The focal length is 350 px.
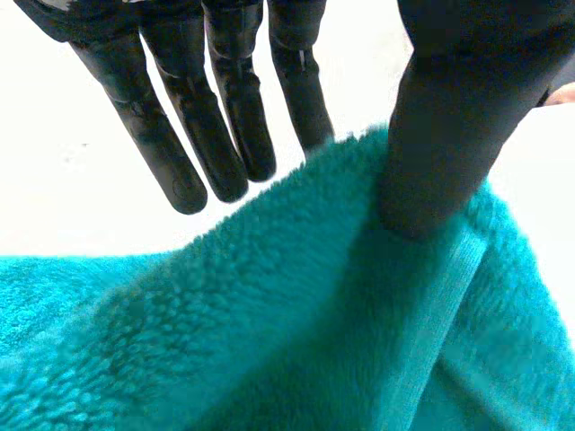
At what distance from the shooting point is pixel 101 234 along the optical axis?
2.054ft

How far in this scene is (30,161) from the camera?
1.815 feet

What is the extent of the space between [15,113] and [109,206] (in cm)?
19.5

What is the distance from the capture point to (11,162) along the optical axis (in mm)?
538

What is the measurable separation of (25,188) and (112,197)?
128 mm

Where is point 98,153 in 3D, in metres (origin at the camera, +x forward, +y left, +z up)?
(0.612, 0.332, 0.114)

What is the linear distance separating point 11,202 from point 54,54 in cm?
24.6

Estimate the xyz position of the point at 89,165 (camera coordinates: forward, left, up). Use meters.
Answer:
(0.605, 0.343, 0.091)

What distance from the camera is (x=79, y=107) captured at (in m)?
0.589

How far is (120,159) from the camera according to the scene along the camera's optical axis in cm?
63.6

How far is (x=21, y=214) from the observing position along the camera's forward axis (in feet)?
1.808

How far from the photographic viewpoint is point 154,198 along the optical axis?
2.233 ft

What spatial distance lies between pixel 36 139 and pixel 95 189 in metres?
0.114

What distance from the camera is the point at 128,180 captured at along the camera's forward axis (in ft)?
2.120

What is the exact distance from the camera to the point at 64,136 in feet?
1.899

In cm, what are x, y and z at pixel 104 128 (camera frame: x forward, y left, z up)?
(61.5, 32.2, 15.8)
